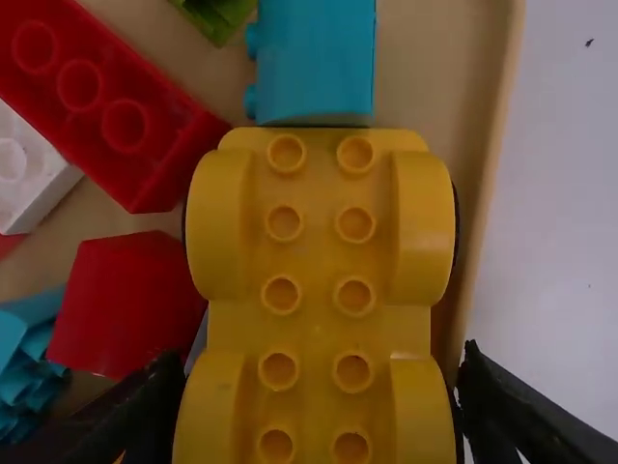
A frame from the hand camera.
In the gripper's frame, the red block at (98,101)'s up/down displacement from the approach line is 6.2 centimetres up.
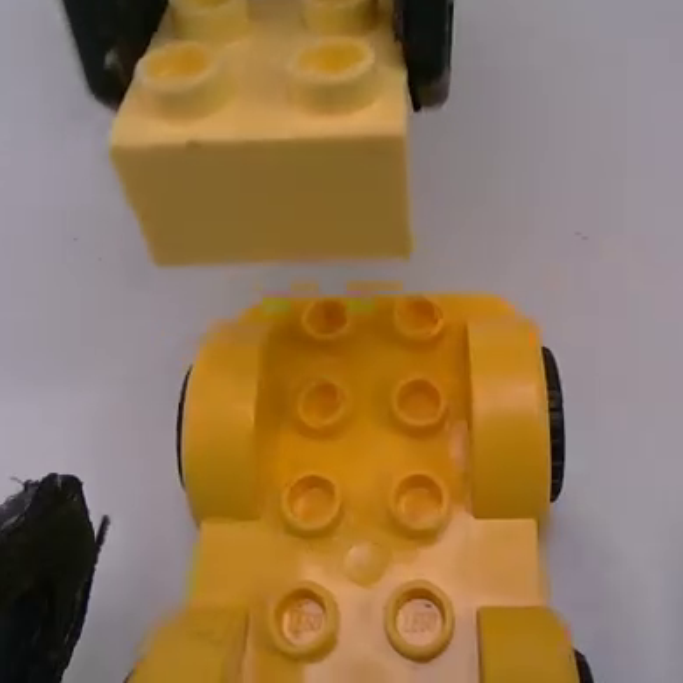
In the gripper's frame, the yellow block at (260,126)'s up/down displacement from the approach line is 5.4 centimetres up.
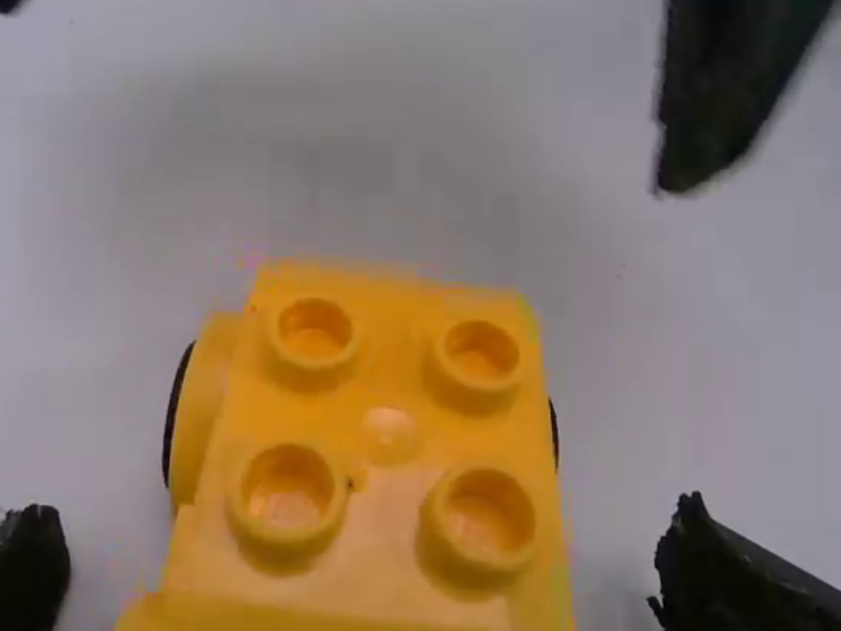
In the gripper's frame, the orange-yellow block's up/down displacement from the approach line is 2.3 centimetres up.
